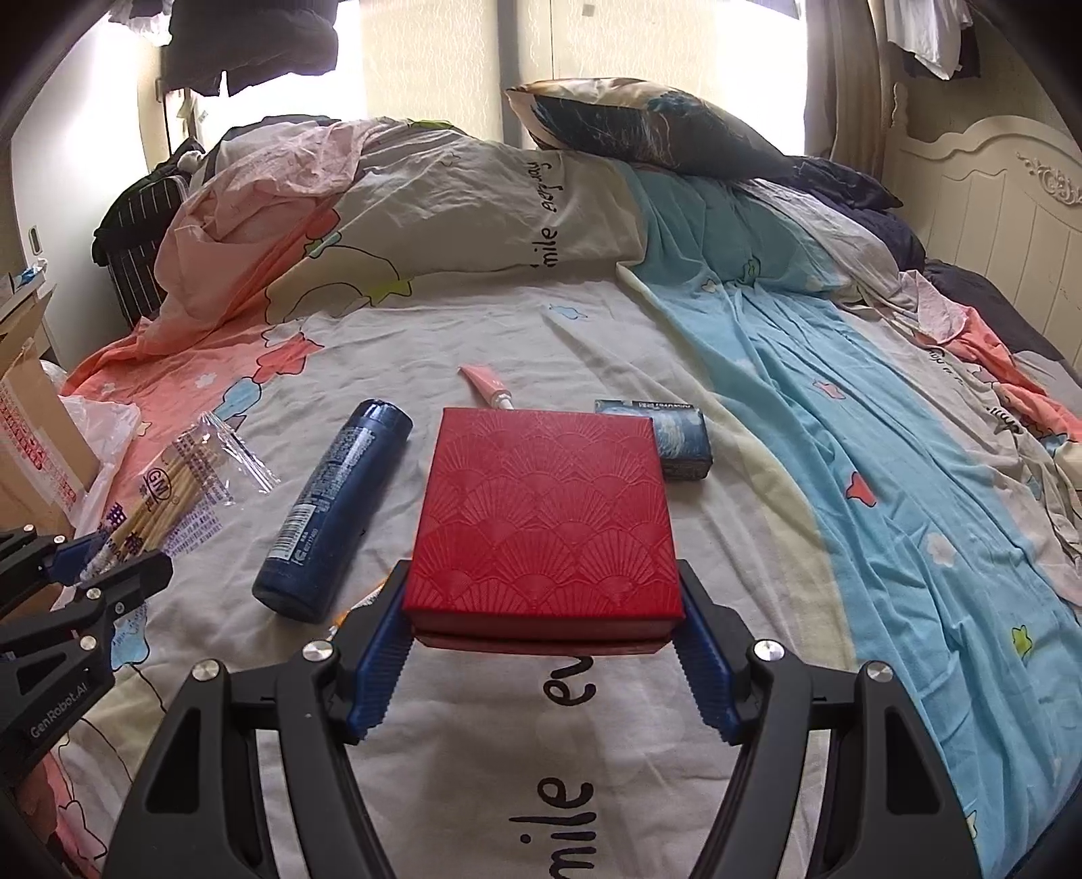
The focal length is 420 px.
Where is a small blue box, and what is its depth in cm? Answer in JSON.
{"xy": [680, 433], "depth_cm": 21.7}
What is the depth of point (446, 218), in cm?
38.7
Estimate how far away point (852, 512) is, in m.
0.190
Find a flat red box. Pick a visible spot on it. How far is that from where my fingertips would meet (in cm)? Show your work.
Where the fingertips would meet: at (545, 577), depth ≈ 12.9 cm
Flat red box: at (542, 514), depth ≈ 10.5 cm
Forward = object depth - fingertip depth = 10.5 - 12.9 = -2.4 cm
Right of the fingertips ≈ -0.1 cm
Down from the fingertips ≈ -2.3 cm
Total distance = sqrt(forward^2 + right^2 + down^2) = sqrt((-2.4)^2 + (-0.1)^2 + (-2.3)^2) = 3.3 cm
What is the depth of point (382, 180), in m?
0.410
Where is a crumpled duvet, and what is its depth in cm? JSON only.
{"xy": [406, 203], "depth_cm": 38.6}
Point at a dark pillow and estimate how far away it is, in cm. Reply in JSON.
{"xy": [636, 129], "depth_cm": 40.8}
